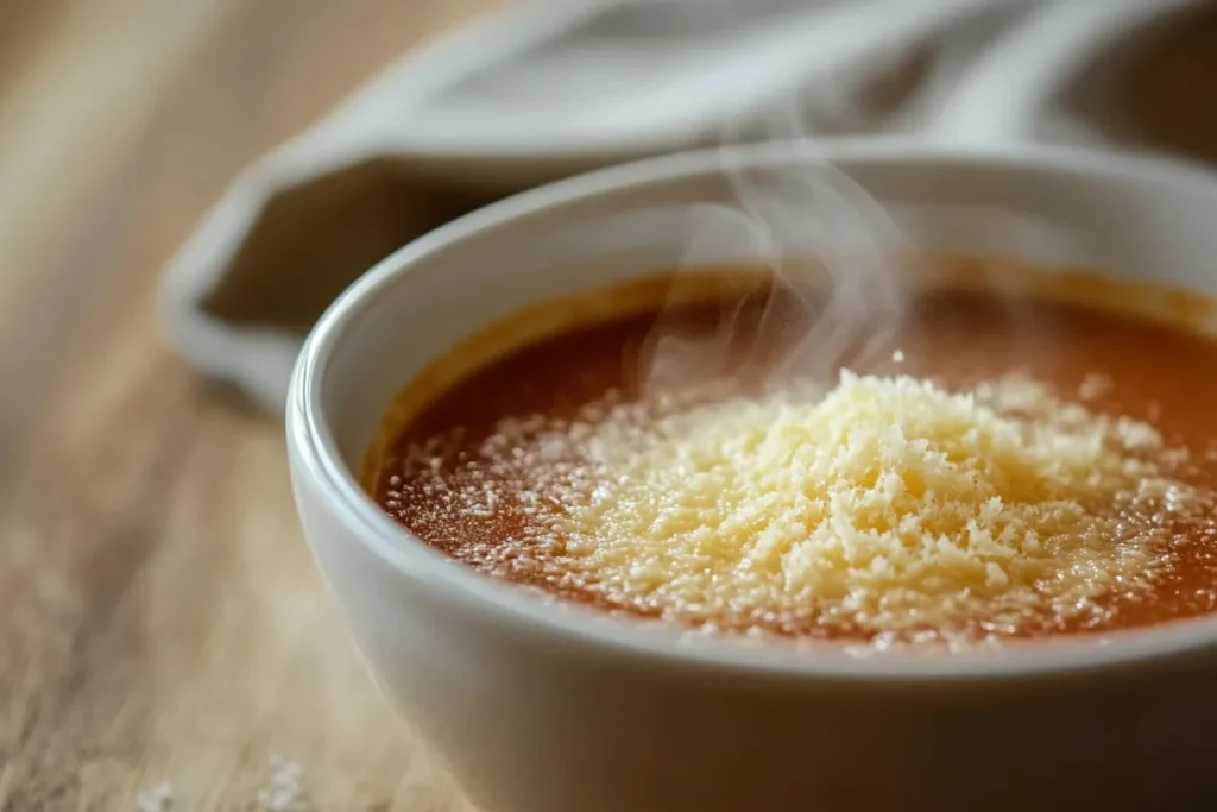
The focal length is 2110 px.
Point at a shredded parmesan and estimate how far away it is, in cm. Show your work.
Location: (840, 505)
Edge pixels: (426, 488), (1186, 505)
Apparent size = √((1186 − 426)² + (505 − 488)²) = 760 px
Physical size ≈ 9.0 cm
Distance = focal length × physical size ÷ apparent size = 2110 × 9.0 ÷ 760 = 25.0 cm
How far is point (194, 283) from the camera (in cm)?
35.1
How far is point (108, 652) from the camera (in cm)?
29.0
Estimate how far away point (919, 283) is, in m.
0.32
